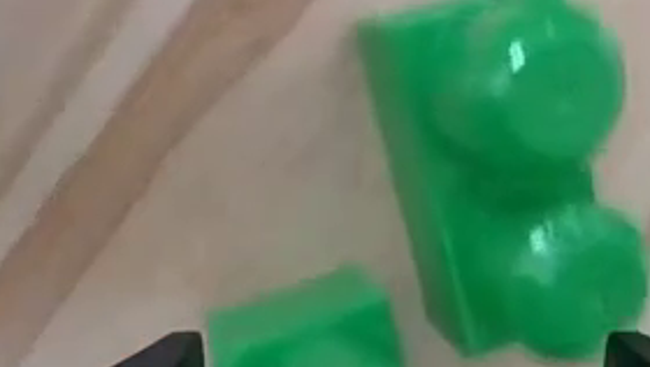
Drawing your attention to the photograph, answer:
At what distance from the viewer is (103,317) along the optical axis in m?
0.138

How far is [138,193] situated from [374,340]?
5.0cm

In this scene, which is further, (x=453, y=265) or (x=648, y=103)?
(x=648, y=103)

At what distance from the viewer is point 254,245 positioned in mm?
143

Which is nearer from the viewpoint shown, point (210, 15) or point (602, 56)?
point (602, 56)

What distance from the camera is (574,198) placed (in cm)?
12.1

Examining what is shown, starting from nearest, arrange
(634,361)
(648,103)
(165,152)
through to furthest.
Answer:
(634,361)
(165,152)
(648,103)

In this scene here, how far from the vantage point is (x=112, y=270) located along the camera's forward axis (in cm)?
13.7

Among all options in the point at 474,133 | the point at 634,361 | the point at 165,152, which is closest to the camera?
the point at 634,361

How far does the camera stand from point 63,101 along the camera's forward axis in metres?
0.130

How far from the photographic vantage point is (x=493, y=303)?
0.122m

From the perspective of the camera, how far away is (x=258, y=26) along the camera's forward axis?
136 millimetres

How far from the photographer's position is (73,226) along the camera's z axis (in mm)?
134

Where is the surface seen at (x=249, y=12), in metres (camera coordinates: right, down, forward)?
(-0.013, -0.030, 0.135)

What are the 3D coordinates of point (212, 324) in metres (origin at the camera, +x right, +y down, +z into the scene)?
(-0.021, 0.027, 0.141)

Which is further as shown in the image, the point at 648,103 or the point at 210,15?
the point at 648,103

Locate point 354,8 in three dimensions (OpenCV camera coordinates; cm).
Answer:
(0.5, -3.2, 13.9)

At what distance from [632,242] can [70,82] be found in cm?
9.6

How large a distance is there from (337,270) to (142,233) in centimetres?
3.8

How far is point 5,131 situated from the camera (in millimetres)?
129
